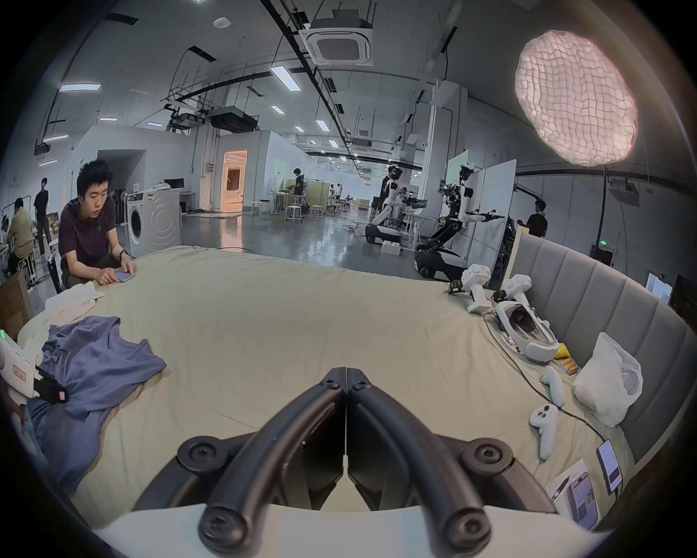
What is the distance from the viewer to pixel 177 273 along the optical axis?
63.7cm

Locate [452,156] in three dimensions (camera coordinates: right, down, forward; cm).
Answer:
(292.2, -346.2, 464.8)

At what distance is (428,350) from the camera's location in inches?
18.66

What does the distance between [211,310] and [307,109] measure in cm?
750.4

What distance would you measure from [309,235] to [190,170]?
17.758ft

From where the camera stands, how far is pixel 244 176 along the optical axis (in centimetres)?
581.1

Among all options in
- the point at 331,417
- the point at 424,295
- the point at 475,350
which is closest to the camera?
the point at 331,417

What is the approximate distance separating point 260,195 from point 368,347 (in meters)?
6.94

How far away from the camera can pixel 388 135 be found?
616.4 cm

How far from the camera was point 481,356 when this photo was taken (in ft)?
1.50

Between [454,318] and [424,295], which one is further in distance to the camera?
[424,295]

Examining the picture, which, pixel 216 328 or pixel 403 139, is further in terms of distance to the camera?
pixel 403 139

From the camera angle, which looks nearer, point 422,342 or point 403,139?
point 422,342

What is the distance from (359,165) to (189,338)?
698.5cm

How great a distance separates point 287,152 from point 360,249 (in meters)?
5.25

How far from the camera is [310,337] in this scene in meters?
0.47

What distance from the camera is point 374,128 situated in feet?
20.03

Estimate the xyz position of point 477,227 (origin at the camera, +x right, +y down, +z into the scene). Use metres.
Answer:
(2.068, -0.828, 2.848)

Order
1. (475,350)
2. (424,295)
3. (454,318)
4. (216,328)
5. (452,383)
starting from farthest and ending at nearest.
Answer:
(424,295) → (454,318) → (475,350) → (216,328) → (452,383)

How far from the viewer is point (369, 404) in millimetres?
74

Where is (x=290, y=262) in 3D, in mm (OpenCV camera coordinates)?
(-272, -78, 931)

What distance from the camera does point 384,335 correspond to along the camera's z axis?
0.51 meters

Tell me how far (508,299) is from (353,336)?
0.78 m
